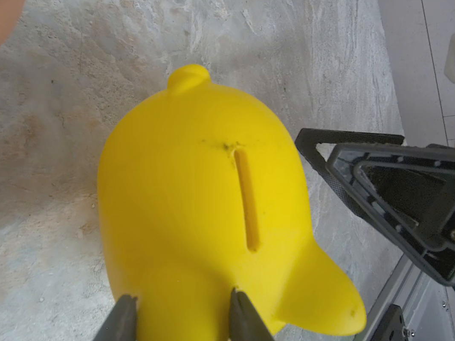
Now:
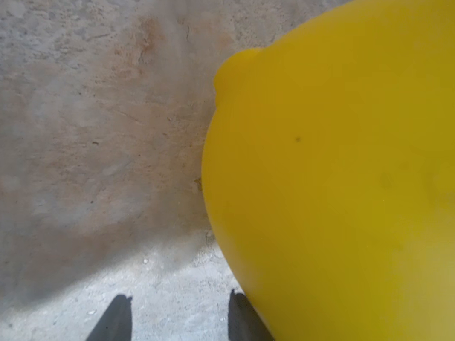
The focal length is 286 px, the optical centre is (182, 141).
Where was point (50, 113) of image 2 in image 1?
out of view
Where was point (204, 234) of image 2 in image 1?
[92, 269]
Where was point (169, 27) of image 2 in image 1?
[47, 119]
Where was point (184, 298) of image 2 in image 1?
[78, 326]
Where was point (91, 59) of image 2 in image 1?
out of view
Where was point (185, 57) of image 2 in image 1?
[62, 138]
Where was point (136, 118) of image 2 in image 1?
[24, 187]
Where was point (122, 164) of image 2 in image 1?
[15, 224]
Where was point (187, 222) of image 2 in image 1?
[75, 262]
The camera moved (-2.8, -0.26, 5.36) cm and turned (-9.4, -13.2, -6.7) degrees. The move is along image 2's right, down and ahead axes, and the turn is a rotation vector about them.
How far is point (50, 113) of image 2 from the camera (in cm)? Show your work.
In image 1: out of view, so can't triangulate
Estimated depth ≈ 9.9 cm
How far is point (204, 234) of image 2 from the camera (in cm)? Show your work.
In image 1: (92, 269)
Lens distortion: small, but non-square pixels can throw off triangulation
Estimated depth ≈ 12.8 cm
